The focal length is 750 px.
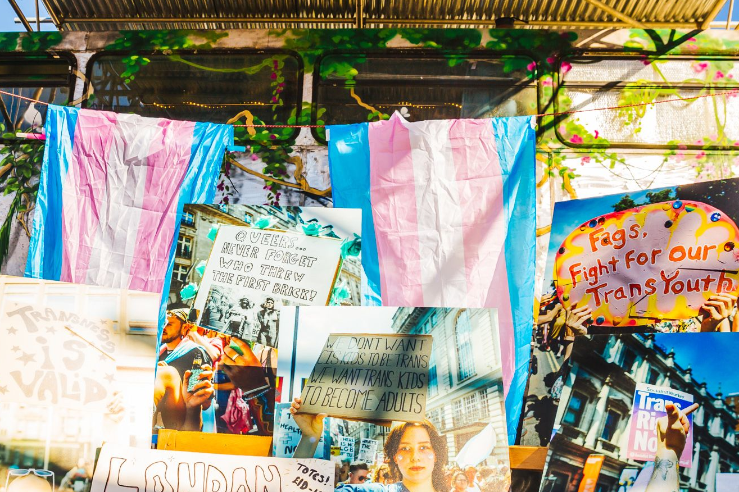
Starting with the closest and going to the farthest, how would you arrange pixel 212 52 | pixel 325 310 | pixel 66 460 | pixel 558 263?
pixel 66 460 → pixel 325 310 → pixel 558 263 → pixel 212 52

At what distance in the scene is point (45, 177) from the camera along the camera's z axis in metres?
4.47

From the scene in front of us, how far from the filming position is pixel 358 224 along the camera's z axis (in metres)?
4.36

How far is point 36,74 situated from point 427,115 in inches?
102

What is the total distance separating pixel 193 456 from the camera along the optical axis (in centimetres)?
298

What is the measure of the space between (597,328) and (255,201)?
7.01 feet

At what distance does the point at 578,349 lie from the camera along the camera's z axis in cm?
311

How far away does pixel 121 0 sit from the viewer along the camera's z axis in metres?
6.28

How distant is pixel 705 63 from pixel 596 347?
8.92ft

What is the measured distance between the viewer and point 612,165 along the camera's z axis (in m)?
4.80

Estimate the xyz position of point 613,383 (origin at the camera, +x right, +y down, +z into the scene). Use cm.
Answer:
(93, 53, 296)

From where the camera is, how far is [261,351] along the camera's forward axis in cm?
383

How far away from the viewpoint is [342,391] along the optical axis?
3.26 metres

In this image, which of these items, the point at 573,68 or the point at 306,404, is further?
the point at 573,68

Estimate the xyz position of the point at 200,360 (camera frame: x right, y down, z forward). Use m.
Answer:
(-0.87, 0.59, 3.80)

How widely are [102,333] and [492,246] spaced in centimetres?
225

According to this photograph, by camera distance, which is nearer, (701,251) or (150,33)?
(701,251)

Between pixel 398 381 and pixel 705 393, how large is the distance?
1.15 meters

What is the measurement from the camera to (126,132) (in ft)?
14.9

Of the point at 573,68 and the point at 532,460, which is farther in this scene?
the point at 573,68

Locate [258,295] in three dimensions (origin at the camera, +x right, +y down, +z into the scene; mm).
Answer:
(-592, 263, 3963)

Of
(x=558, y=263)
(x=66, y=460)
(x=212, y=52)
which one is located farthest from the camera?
(x=212, y=52)

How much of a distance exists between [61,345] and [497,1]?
15.8 feet
